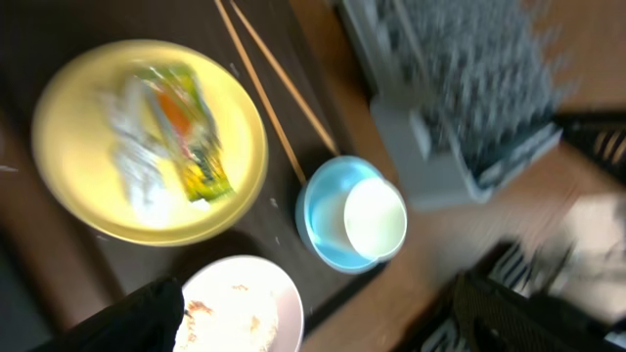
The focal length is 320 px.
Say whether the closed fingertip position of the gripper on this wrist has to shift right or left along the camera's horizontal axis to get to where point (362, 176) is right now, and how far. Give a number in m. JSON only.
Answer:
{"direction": "right", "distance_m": 0.054}

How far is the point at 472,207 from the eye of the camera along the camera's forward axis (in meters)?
0.528

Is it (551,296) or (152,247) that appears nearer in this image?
(152,247)

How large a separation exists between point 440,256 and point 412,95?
9.58 inches

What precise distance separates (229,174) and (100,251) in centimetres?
12.9

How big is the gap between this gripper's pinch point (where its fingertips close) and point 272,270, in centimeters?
21.2

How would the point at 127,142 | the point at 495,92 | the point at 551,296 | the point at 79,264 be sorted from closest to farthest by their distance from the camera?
the point at 79,264 < the point at 127,142 < the point at 551,296 < the point at 495,92

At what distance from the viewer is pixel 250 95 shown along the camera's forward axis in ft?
1.157

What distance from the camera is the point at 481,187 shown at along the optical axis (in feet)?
1.303

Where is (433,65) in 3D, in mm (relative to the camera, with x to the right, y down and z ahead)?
(186, -176, 499)

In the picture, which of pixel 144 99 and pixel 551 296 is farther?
pixel 551 296

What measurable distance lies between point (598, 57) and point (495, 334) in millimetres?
823

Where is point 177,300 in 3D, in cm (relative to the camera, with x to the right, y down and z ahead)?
(-4.2, 3.8, 9.7)

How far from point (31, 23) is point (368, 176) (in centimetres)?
33.9

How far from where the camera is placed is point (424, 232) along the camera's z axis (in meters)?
0.462

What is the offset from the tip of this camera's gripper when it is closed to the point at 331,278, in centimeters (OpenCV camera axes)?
(1.9, 8.5, 27.5)

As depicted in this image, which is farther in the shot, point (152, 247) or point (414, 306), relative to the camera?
point (414, 306)

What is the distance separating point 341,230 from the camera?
11.64 inches

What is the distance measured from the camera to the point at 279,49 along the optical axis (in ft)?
1.248

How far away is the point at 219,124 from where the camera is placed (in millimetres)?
330

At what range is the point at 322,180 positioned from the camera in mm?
335

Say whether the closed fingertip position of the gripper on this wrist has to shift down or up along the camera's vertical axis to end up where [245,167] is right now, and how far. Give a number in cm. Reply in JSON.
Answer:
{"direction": "up", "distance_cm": 4.3}

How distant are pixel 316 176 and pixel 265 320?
0.152m

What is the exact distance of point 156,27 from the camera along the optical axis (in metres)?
0.312

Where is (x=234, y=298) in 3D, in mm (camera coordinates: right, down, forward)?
(-78, 117, 304)

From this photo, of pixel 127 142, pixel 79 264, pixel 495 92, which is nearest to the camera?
pixel 79 264

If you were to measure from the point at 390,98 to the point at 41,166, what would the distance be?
366mm
